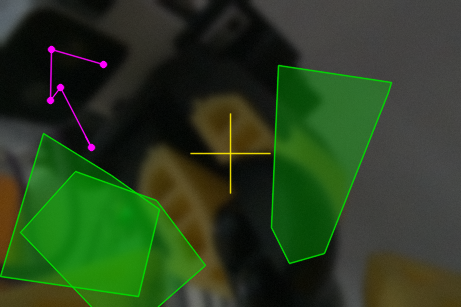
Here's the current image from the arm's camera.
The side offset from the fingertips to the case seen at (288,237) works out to five millimetres to the right.
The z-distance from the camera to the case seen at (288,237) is ninety-five millimetres.
